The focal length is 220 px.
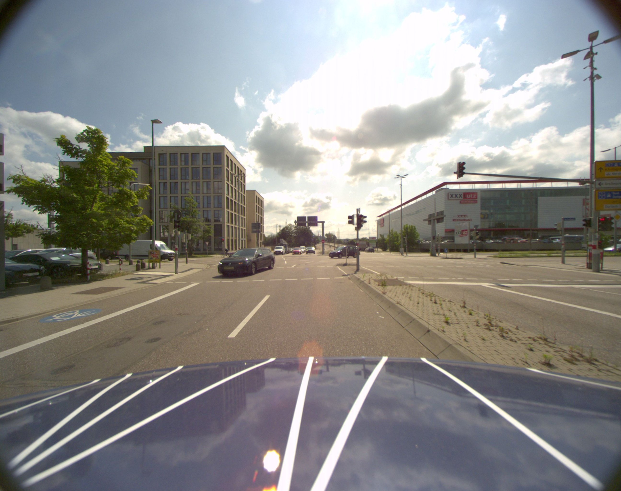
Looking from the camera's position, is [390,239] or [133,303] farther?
[390,239]

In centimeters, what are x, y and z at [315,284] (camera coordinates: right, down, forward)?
(15, 152, 903)

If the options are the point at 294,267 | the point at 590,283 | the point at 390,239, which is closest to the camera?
the point at 590,283

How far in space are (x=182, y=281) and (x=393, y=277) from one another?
1041cm

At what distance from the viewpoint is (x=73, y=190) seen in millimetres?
10133

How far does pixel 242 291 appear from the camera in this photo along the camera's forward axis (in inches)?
325

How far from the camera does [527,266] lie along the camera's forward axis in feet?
51.4

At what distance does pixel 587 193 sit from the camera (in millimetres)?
12548

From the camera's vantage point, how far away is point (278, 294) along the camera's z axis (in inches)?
296

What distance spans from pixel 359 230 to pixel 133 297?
10522mm

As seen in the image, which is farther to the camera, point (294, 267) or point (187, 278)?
point (294, 267)

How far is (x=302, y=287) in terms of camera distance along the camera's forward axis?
8.47 m

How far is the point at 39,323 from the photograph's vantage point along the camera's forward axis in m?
5.18

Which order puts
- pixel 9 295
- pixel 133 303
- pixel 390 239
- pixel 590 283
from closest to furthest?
pixel 133 303 → pixel 9 295 → pixel 590 283 → pixel 390 239

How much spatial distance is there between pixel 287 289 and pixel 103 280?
9123 millimetres

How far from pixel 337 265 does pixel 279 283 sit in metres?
6.84

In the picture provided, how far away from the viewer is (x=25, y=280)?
371 inches

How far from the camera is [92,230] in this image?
9.52 meters

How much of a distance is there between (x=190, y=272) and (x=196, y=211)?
33680 mm

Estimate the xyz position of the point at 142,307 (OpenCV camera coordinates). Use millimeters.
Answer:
(-4934, 1727, 6375)

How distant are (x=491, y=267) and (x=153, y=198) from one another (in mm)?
23993

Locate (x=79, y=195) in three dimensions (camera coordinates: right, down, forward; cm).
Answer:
(-993, -225, 934)

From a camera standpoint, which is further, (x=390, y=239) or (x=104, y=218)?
(x=390, y=239)
